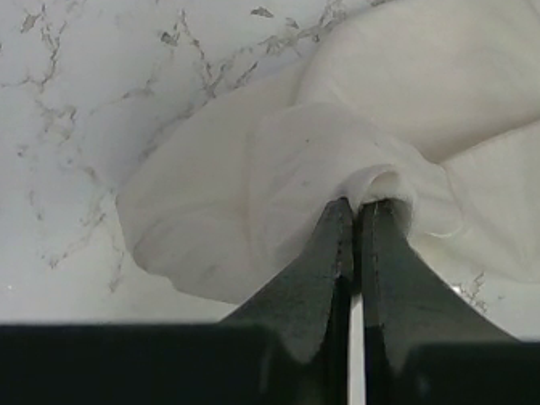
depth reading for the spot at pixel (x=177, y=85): 37.1 cm
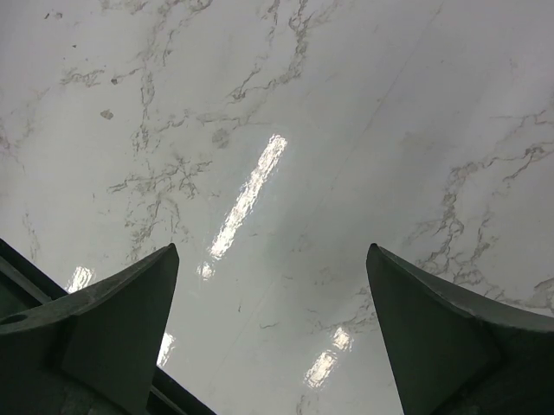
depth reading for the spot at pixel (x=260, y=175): 21.9 cm
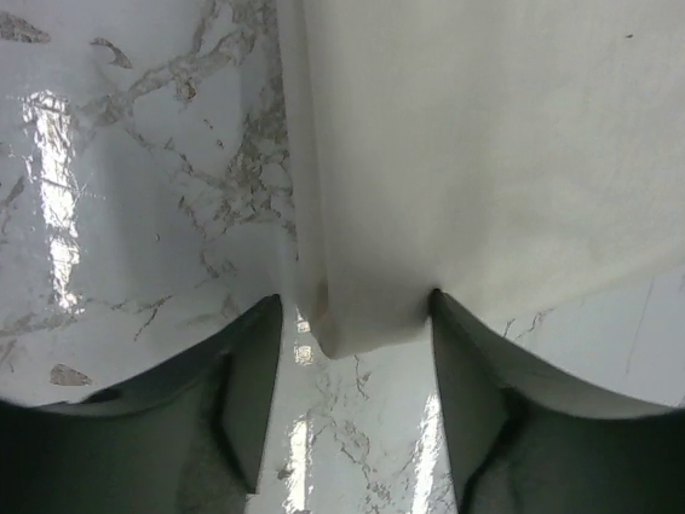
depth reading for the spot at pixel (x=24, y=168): 11.8 cm
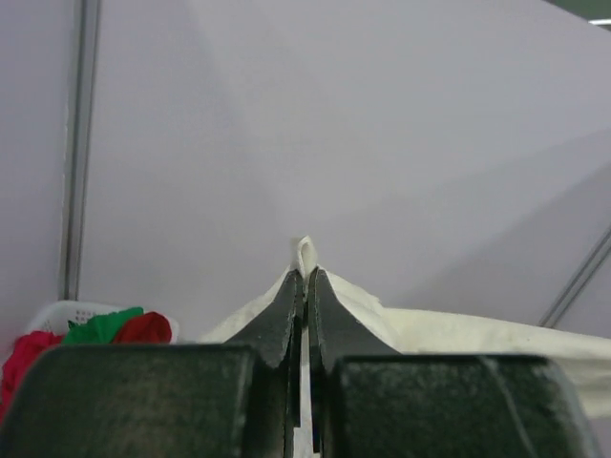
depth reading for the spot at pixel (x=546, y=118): 78.4 cm
